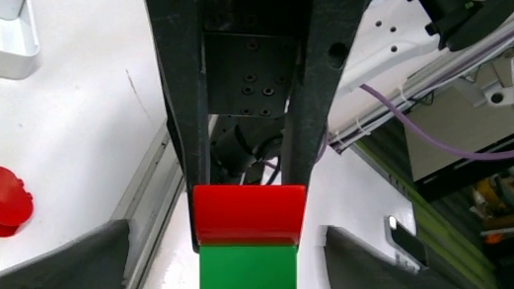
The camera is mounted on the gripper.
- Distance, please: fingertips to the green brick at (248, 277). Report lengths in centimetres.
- 3 centimetres.
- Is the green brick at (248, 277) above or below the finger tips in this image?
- Below.
